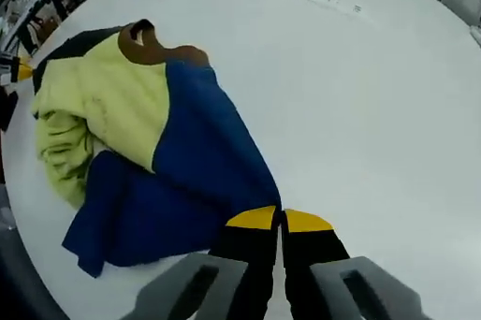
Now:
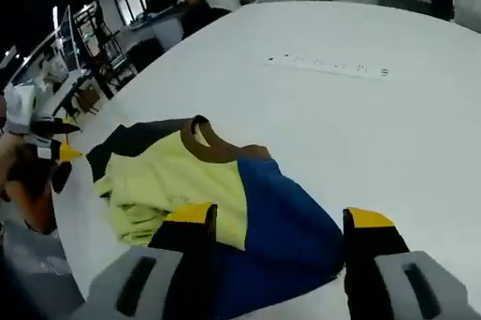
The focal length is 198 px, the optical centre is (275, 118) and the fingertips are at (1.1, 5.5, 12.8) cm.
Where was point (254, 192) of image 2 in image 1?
[177, 100]
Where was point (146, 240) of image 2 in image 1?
[63, 156]
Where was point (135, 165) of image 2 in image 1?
[62, 67]
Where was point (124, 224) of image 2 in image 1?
[43, 137]
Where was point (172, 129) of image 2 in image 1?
[112, 32]
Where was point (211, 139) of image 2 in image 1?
[149, 44]
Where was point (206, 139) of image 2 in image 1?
[144, 43]
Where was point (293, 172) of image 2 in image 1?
[230, 86]
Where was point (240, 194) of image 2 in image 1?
[162, 101]
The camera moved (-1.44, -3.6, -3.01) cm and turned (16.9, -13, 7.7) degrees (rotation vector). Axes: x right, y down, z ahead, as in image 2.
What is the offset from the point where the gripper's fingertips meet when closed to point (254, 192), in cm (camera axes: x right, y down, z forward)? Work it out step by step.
In image 1: (177, 100)
Lens distortion: too large to triangulate
Depth by eye ≈ 17.9 cm
Right of the camera ≈ -2.0 cm
Down from the camera ≈ 7.0 cm
From the fingertips = (right, down, depth) − fingertips = (-2.0, 7.0, 17.9) − (1.1, 5.5, 12.8) = (-3.1, 1.5, 5.1) cm
Between the fingers? no
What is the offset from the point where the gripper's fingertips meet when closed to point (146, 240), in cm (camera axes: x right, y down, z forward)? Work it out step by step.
In image 1: (63, 156)
Lens distortion: too large to triangulate
Depth by eye ≈ 14.1 cm
Right of the camera ≈ -13.1 cm
Down from the camera ≈ 12.3 cm
From the fingertips = (right, down, depth) − fingertips = (-13.1, 12.3, 14.1) − (1.1, 5.5, 12.8) = (-14.2, 6.8, 1.3) cm
Between the fingers? no
